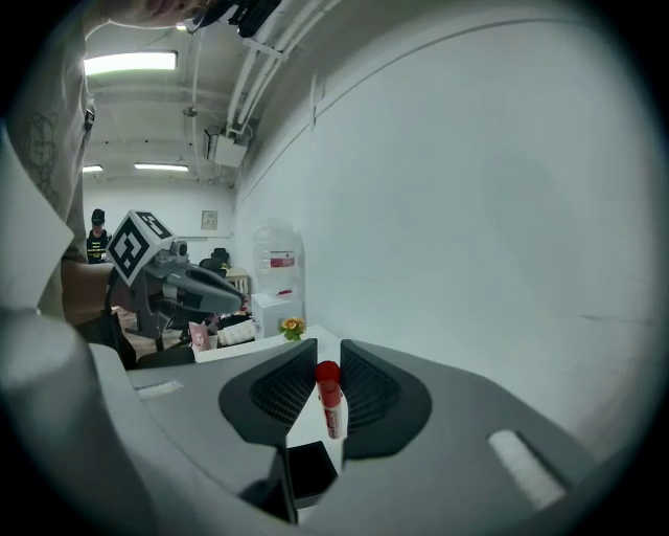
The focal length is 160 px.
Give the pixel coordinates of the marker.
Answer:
[327,405]

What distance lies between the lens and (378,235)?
23.14 inches

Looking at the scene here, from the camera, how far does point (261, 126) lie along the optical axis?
6.099ft

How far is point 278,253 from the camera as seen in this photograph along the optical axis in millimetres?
935

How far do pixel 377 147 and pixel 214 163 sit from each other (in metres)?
4.00

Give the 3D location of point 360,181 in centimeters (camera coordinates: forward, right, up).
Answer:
(63.8, 11.2, 36.4)

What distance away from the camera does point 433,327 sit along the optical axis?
1.438 ft

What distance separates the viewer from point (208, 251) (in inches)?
152.86

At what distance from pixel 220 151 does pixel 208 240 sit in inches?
111.54

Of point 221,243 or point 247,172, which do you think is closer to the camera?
point 247,172

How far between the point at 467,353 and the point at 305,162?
129.7 cm

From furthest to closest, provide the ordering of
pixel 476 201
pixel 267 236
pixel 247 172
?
pixel 247 172
pixel 267 236
pixel 476 201

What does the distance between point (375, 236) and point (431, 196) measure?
0.24 m

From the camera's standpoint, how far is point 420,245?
0.47 metres

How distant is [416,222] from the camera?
0.47m

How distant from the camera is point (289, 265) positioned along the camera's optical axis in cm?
98.3

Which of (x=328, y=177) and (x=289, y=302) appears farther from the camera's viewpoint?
(x=289, y=302)

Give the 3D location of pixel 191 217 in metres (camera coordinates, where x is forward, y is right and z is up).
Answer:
(3.364, -3.911, 1.311)
